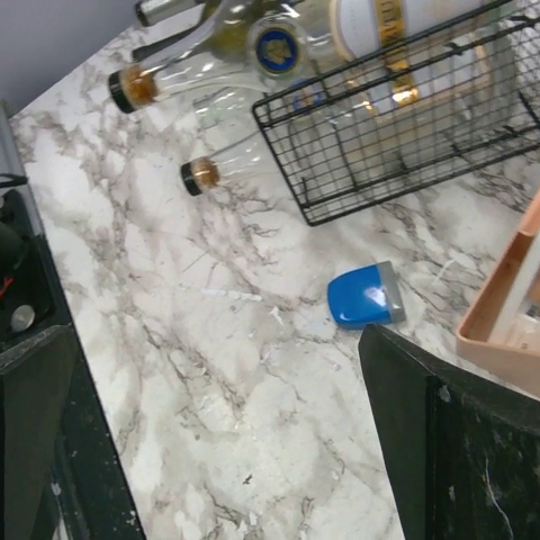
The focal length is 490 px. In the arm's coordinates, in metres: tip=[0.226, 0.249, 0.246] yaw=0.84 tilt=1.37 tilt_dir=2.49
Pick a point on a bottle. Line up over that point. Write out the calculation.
Bottle: at (267, 42)
Going straight down, the gripper lands at: (348, 443)
Offset right in the image: about 0.006 m, ignoring height (the point only appears left of the landing spot because of the viewpoint)
Offset up in the image: about 0.197 m
Image right, in the arm's axes = (cos(yaw), sin(yaw)) = (cos(0.84), sin(0.84)) = (0.667, 0.745)
Image up, in the arm's axes = (-sin(yaw), cos(yaw)) = (-0.745, 0.667)
Move = offset right * image right + offset up * image up = 0.006 * (0.667, 0.745) + 0.197 * (-0.745, 0.667) = (-0.143, 0.136) m
Goal = tip + move = (0.226, 0.249) + (-0.143, 0.136) = (0.083, 0.385) m
Distance to move = sqrt((-0.143)^2 + 0.136^2) = 0.197 m
Already lined up (within 0.02 m)? 0.197 >= 0.02, so no
